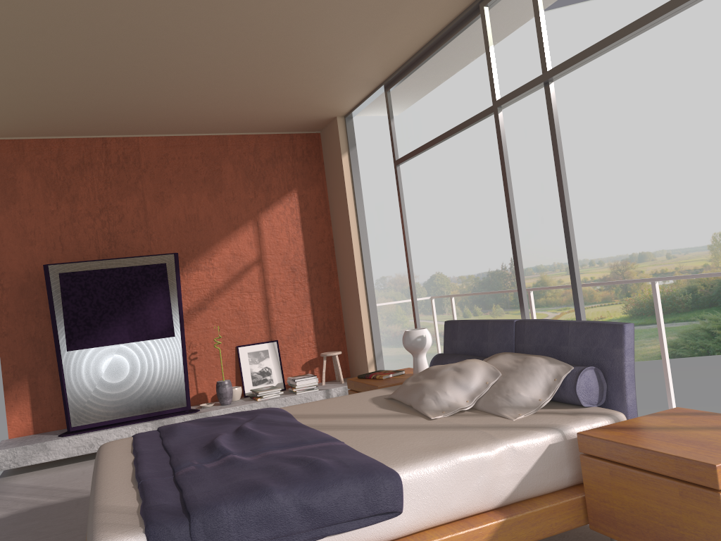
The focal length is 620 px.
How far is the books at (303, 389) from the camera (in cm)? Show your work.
Opposite edges: (290, 391), (318, 389)
Physical span ≈ 29.9 cm
Span in the image = sqrt((318 - 290)^2 + (391 - 389)^2) = 28 px
Depth = focal length * physical span / span in the image = 620 * 29.9 / 28 = 662.1 cm
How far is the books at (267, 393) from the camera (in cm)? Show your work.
Opposite edges: (256, 396), (281, 391)
Physical span ≈ 26.6 cm
Span in the image = sqrt((281 - 256)^2 + (396 - 391)^2) = 25 px
Depth = focal length * physical span / span in the image = 620 * 26.6 / 25 = 659.7 cm
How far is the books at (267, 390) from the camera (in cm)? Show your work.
Opposite edges: (251, 392), (283, 387)
Physical span ≈ 33.3 cm
Span in the image = sqrt((283 - 251)^2 + (392 - 387)^2) = 32 px
Depth = focal length * physical span / span in the image = 620 * 33.3 / 32 = 645.2 cm
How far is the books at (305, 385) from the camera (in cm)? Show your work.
Opposite edges: (289, 385), (318, 382)
Physical span ≈ 30.7 cm
Span in the image = sqrt((318 - 289)^2 + (385 - 382)^2) = 29 px
Depth = focal length * physical span / span in the image = 620 * 30.7 / 29 = 656.3 cm
